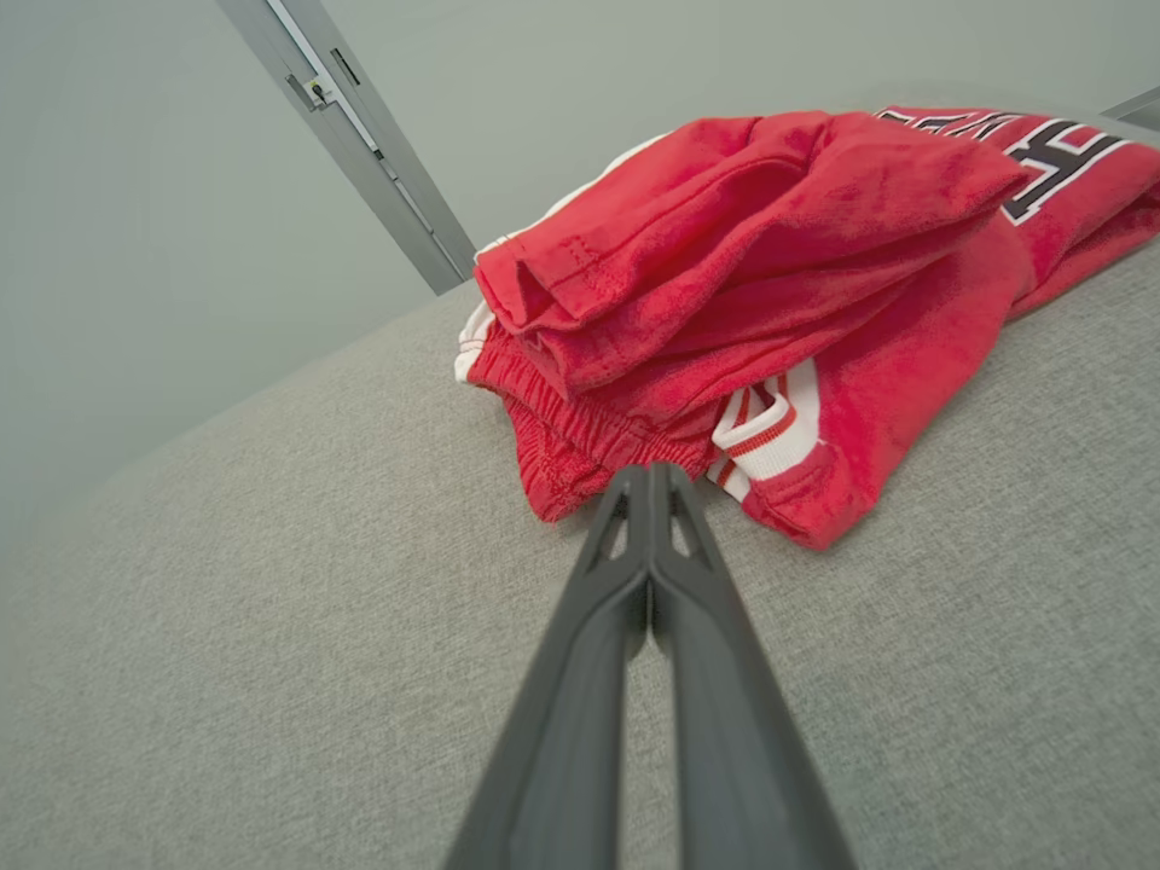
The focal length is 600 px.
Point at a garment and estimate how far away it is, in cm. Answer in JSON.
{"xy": [748, 306], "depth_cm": 16.5}
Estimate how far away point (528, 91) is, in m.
0.591
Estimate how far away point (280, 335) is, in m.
0.685
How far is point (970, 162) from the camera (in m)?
0.157
